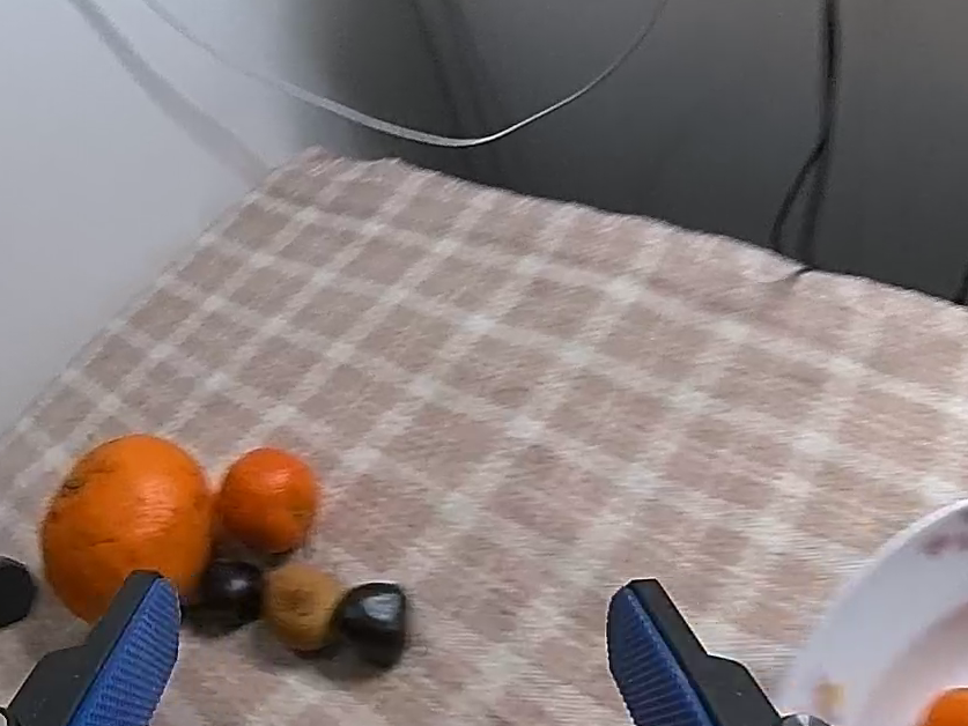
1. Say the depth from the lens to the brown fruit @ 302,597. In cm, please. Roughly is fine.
22
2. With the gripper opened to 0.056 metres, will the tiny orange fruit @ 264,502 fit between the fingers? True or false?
True
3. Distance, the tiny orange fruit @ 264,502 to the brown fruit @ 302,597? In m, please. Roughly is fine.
0.04
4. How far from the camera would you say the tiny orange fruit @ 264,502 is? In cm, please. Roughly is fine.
24
